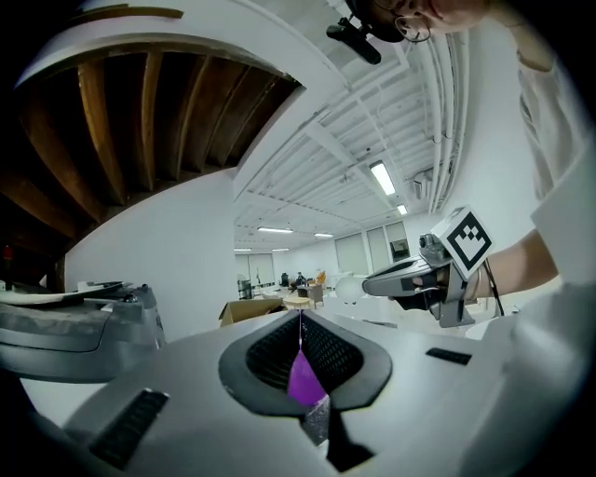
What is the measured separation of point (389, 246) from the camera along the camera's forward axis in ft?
14.78

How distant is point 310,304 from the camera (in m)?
4.20

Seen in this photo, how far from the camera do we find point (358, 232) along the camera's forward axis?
16.430 feet

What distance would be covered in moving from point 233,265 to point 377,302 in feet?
9.38

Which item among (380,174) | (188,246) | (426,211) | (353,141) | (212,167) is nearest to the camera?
(188,246)

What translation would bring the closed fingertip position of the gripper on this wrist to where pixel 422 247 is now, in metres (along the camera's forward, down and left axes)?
(0.078, -0.041, -0.199)

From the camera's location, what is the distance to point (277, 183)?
2406 mm

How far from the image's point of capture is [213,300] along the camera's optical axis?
1.29m

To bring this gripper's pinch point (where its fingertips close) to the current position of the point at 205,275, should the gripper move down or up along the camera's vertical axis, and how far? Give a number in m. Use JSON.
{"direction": "down", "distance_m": 0.316}

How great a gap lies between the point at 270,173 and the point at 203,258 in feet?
5.25

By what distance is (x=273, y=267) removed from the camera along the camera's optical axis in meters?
5.30

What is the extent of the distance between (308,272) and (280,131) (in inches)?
193.59

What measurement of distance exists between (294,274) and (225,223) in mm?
4240

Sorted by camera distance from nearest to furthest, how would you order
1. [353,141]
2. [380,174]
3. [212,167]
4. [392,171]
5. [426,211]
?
[212,167] → [353,141] → [380,174] → [392,171] → [426,211]

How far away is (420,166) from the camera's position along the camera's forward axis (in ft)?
6.63

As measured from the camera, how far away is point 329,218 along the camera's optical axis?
4199mm

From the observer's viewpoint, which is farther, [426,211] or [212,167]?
[426,211]

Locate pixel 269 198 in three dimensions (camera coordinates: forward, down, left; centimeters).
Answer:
(282.9, -85.4, 58.8)

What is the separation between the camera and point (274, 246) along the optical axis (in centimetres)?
487.3

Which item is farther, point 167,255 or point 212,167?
point 212,167

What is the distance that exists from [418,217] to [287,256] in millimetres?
4997

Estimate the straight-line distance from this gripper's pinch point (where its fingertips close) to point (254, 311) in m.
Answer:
1.17

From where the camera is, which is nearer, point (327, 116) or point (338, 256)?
point (327, 116)

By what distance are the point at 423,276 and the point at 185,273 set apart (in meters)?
1.61

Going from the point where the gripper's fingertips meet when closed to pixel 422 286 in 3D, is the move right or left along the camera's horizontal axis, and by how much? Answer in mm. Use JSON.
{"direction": "right", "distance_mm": 158}

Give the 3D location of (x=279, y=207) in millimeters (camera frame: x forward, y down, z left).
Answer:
(3232, -765, 423)

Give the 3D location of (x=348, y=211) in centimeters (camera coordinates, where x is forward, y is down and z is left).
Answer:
(395.5, -84.9, -150.2)
